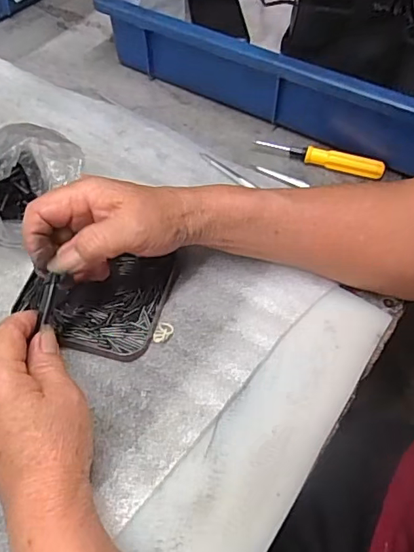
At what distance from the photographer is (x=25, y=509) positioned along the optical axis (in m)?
0.236

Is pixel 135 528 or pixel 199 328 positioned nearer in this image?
pixel 135 528

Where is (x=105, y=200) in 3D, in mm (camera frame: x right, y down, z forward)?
(-63, -45, 304)

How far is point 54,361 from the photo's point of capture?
0.288 metres

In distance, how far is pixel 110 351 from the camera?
344 millimetres

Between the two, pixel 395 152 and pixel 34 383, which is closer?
pixel 34 383

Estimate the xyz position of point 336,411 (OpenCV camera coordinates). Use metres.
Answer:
(0.080, 0.086, 0.328)

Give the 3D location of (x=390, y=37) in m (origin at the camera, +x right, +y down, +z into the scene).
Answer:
(0.170, -0.225, 0.494)

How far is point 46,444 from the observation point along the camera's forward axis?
24.5 centimetres

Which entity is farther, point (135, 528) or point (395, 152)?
point (395, 152)

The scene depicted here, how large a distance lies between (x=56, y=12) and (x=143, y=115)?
0.783 ft

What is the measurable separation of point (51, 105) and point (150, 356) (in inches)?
11.35

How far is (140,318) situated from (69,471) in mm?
131

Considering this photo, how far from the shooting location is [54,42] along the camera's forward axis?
0.574 metres

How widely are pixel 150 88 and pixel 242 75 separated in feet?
0.381

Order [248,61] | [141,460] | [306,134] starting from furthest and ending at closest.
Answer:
[306,134], [248,61], [141,460]

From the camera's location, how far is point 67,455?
24.9 centimetres

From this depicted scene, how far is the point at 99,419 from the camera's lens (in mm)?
319

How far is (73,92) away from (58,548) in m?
0.424

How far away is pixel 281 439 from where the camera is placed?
12.34 inches

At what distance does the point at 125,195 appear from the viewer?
30.6 cm

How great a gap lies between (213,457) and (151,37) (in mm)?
383

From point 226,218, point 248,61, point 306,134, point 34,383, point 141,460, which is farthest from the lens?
point 306,134
